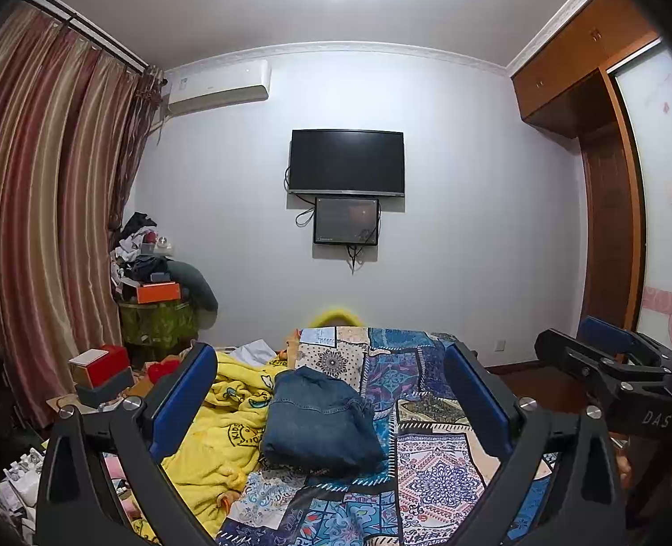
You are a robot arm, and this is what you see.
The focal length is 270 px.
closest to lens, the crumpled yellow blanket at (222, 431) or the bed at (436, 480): bed
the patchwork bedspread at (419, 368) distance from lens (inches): 32.8
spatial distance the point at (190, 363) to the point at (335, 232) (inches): 63.9
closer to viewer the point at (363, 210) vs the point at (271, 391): point at (271, 391)
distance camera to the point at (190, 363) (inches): 4.1
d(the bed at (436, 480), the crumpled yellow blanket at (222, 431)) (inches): 18.6
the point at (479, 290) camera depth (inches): 70.2
